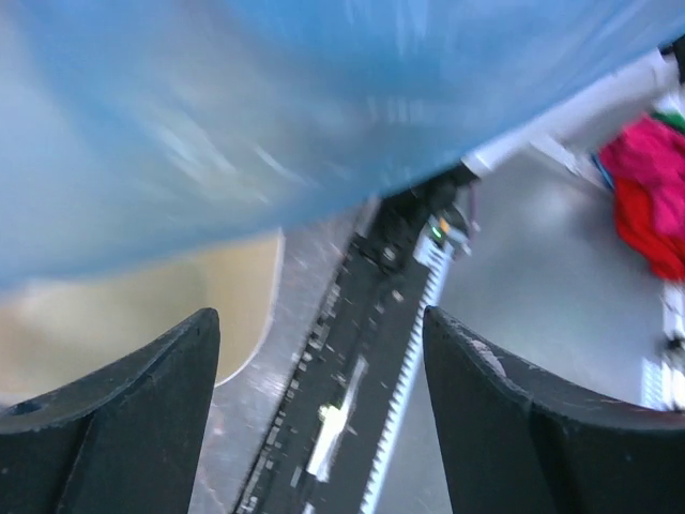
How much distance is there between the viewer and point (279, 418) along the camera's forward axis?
470 millimetres

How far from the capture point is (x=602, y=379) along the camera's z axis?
641mm

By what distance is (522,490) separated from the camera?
74mm

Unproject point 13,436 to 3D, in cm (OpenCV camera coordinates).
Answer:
(-3.7, 2.0, 5.0)

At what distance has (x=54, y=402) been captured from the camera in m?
0.074

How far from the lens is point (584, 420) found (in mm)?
62

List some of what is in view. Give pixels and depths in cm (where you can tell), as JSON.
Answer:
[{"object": "bin", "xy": [132, 311], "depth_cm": 45.8}, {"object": "bag", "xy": [186, 129]}]

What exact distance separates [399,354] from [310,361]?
108 mm

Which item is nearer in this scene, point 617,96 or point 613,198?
point 617,96

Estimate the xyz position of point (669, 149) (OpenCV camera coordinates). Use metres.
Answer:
(0.519, -0.171, 0.749)

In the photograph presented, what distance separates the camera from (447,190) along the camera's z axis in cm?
53.5

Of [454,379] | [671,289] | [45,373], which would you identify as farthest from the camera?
[671,289]

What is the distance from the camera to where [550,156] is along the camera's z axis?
787 millimetres

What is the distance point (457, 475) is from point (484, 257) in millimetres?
567

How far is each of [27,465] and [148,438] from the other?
0.119ft

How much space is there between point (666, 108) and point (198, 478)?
946 mm

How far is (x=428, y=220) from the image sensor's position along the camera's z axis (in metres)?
0.627

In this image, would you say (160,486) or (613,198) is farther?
(613,198)
